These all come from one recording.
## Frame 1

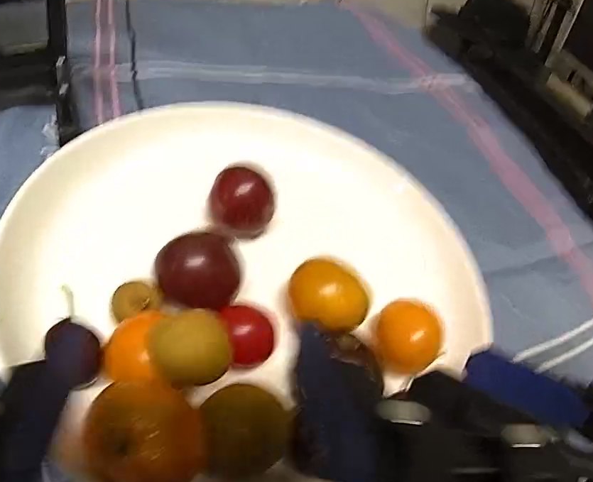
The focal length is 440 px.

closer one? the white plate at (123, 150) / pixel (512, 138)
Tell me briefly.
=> Looks like the white plate at (123, 150).
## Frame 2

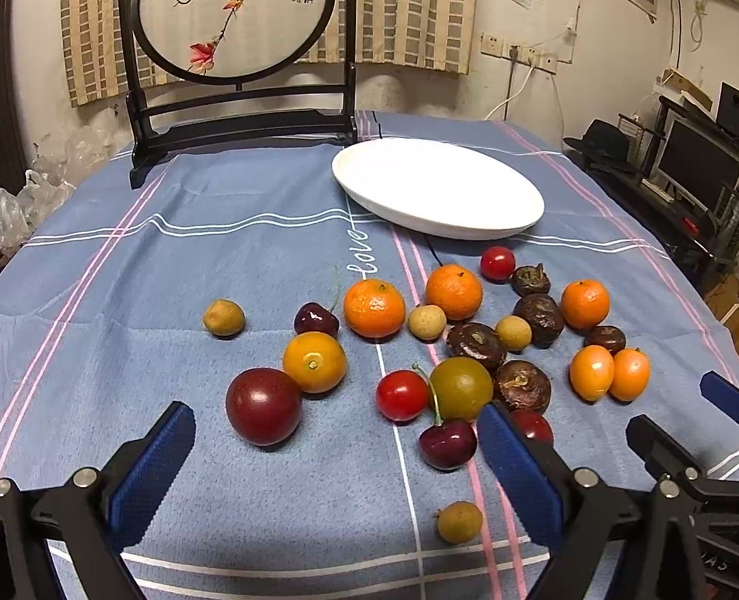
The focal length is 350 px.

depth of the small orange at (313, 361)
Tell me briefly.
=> Approximately 18.0 cm.
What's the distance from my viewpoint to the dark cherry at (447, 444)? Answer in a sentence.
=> I'd say 15.9 cm.
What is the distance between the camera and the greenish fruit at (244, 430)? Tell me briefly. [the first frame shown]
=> 14.3 cm, roughly.
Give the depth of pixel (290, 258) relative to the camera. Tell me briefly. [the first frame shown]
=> Somewhere near 24.7 cm.
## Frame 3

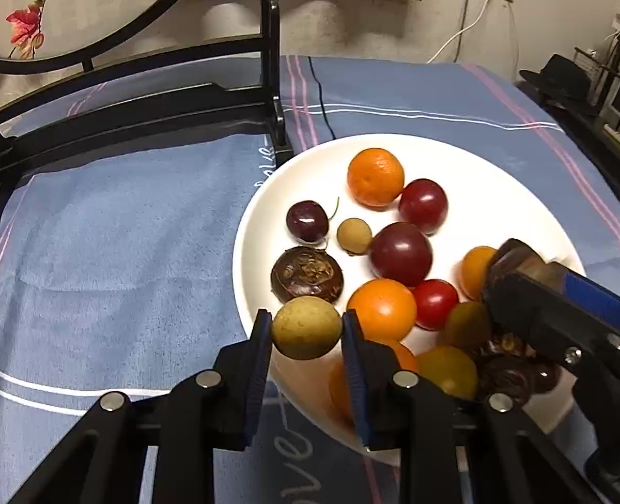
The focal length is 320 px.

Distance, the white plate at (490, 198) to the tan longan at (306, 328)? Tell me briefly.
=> 21.9 cm
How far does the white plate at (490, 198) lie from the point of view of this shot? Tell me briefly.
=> Close to 24.2 cm.
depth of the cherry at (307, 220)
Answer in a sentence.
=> Its depth is about 19.9 cm.
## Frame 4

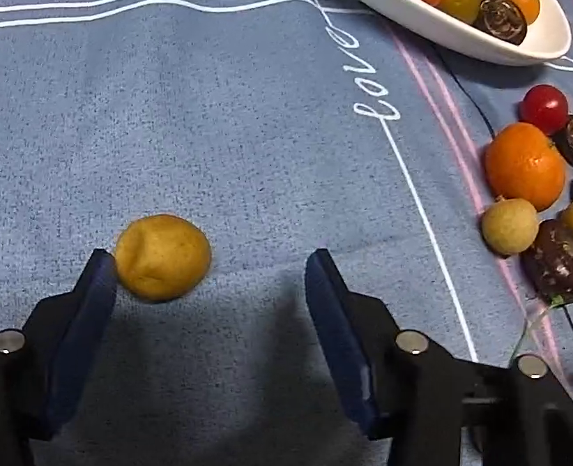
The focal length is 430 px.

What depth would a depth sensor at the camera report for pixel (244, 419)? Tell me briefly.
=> Looks like 12.1 cm.
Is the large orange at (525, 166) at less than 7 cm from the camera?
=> no
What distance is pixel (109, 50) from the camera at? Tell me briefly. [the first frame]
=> Estimated at 34.9 cm.
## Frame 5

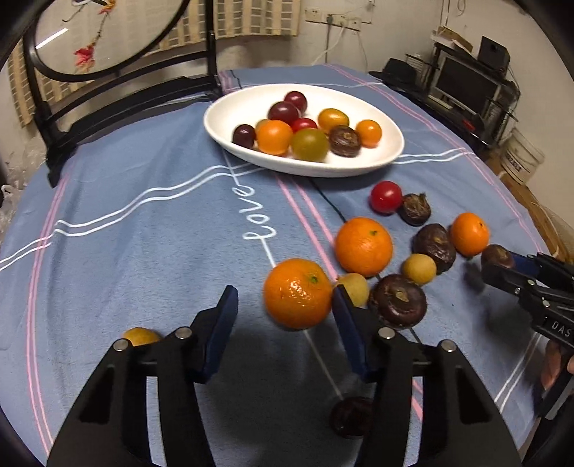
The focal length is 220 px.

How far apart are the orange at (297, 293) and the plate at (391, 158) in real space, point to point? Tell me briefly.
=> 16.7 cm or so.
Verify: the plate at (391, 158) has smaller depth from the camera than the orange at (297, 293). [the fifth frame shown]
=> no
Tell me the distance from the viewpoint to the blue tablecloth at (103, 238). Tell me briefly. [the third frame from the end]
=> Somewhere near 21.8 cm.
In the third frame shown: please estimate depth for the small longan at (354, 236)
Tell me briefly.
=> Approximately 20.2 cm.
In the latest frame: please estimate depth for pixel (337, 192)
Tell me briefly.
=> Around 20.9 cm.
